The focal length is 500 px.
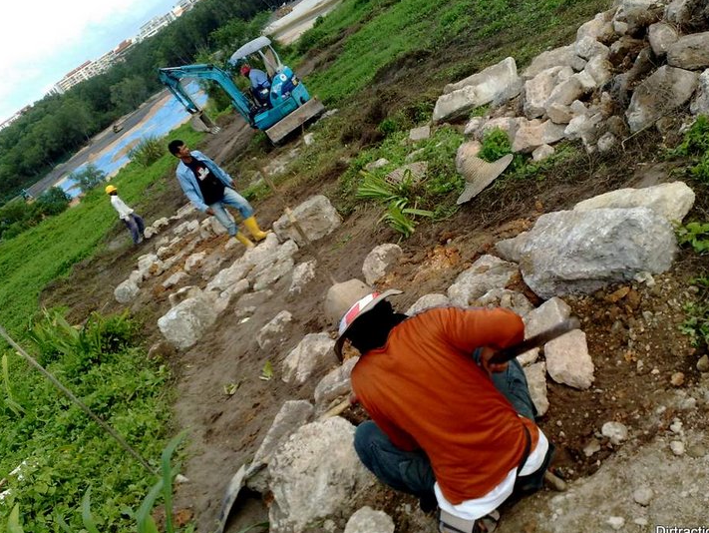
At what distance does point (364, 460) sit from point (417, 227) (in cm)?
285

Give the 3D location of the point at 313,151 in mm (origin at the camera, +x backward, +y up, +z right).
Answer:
(-9456, 2167, -761)

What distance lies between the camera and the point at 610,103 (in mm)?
4147

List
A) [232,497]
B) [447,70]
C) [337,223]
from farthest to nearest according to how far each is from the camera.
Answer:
[447,70], [337,223], [232,497]

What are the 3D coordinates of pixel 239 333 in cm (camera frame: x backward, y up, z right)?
(-556, -73, -125)

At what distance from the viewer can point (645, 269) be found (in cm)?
264

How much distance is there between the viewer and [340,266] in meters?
5.36

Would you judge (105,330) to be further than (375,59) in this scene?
No

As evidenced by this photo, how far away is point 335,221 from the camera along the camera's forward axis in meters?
6.27

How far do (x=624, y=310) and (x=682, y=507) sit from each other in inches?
39.8

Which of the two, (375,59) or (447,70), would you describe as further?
(375,59)

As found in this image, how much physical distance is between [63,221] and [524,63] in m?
19.0

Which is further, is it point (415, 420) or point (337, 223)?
point (337, 223)

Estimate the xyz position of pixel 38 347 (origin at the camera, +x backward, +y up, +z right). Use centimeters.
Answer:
(-749, -117, -457)

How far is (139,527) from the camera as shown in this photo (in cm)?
227

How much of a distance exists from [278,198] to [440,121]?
9.73ft

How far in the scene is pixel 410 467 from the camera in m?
2.32

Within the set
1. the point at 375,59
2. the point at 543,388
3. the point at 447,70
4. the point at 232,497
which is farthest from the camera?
the point at 375,59

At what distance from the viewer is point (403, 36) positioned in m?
13.6

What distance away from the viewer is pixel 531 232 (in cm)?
336

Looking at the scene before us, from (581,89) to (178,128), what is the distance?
2413cm

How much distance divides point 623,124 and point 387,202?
8.03 ft

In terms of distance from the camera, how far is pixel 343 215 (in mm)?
6375
